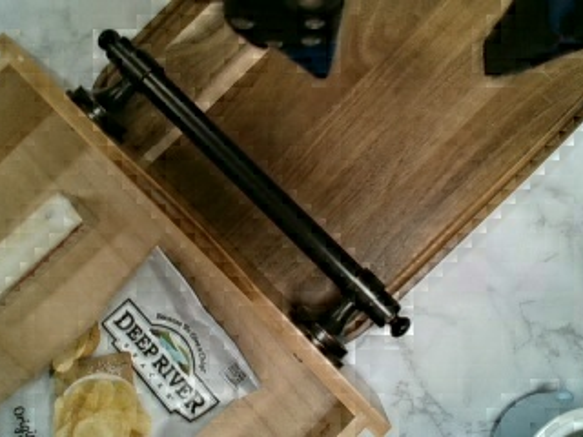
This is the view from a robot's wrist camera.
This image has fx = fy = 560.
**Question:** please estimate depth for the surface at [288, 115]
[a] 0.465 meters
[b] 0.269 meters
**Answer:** a

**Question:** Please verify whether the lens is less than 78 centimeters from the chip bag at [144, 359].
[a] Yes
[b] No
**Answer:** a

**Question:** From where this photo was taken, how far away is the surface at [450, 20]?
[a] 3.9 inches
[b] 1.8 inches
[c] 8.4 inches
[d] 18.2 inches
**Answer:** d

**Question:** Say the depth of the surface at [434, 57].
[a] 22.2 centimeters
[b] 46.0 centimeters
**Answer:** b

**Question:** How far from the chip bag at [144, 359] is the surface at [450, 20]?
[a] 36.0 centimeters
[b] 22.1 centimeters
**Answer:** a

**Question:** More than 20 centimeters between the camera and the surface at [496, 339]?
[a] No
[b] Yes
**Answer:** b

